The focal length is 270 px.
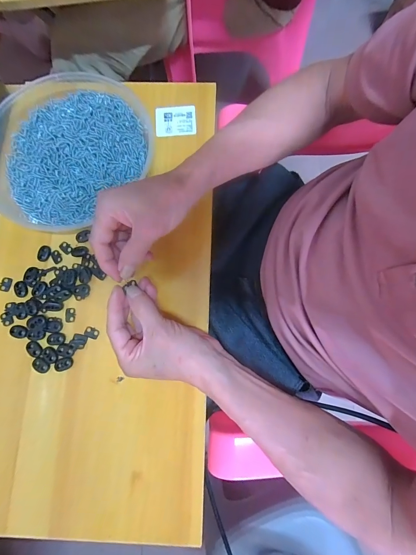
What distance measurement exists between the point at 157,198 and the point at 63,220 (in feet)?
0.545

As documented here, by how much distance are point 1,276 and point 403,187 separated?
46.4cm

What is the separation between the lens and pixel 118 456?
0.324 metres

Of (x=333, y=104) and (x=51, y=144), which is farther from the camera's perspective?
(x=51, y=144)

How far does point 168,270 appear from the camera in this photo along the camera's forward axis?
14.79 inches

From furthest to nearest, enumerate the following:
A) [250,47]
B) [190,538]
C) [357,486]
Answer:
1. [250,47]
2. [190,538]
3. [357,486]

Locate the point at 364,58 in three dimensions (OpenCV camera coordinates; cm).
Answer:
(15.2, -21.3, 25.3)

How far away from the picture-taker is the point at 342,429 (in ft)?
0.938

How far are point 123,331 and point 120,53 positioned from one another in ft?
2.223

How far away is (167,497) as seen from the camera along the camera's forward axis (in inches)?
12.35

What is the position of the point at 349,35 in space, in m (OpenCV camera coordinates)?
(0.585, -1.005, 1.082)

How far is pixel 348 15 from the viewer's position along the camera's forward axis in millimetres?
1047

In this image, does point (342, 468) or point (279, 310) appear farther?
point (279, 310)

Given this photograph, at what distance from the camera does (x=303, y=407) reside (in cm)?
29.5

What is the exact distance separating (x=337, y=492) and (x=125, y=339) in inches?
9.76

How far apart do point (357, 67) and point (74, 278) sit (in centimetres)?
39.6

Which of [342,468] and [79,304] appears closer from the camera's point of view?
[342,468]

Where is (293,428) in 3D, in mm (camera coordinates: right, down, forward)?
(86, 149, 277)

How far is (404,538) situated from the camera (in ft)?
0.774

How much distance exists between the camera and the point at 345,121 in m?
0.356

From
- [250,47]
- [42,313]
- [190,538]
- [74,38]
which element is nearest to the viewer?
[190,538]

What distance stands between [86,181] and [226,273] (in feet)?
0.753

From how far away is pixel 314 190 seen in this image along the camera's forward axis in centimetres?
34.1
